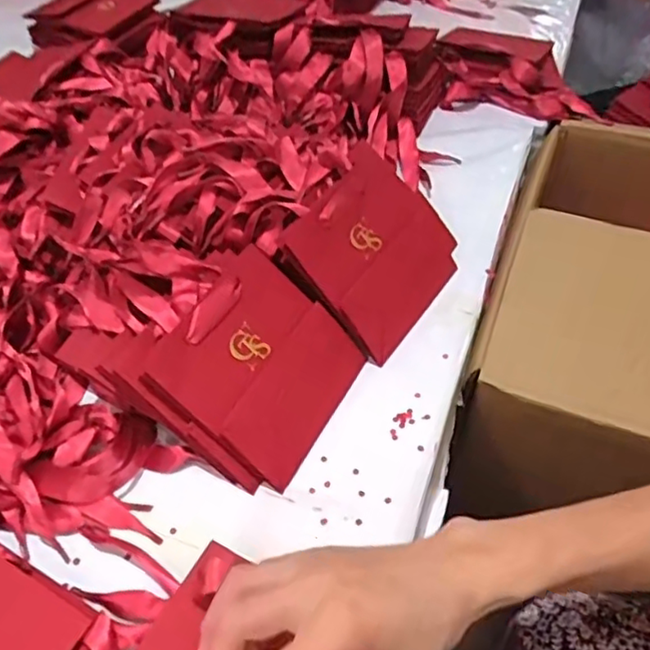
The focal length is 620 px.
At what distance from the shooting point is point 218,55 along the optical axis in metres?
0.71

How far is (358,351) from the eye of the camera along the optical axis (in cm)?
52.3

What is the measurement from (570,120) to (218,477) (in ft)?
1.88

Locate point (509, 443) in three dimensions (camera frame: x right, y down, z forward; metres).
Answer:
(0.156, 0.100, 0.527)

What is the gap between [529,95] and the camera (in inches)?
30.07

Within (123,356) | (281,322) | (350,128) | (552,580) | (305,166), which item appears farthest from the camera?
(350,128)

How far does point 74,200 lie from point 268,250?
20.2cm

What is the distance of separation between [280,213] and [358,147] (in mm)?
116

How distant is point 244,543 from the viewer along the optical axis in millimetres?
437

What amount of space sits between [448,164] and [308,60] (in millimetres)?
199

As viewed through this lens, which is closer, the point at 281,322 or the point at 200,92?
the point at 281,322

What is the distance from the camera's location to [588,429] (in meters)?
0.49

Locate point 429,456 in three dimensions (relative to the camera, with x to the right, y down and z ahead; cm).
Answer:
(7.9, 9.9, 47.1)

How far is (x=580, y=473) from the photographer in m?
0.51

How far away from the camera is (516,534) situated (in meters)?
0.33

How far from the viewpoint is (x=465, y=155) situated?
695 mm

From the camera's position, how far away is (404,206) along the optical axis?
0.58 m

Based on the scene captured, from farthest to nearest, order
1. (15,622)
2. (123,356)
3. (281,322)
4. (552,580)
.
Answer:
(281,322), (123,356), (15,622), (552,580)

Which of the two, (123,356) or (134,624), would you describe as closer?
(134,624)

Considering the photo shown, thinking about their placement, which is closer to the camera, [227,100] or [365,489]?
[365,489]

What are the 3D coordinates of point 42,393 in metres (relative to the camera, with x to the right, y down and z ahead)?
(-0.225, 0.054, 0.496)

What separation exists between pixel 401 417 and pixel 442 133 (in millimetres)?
394

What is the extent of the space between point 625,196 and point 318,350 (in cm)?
44.3
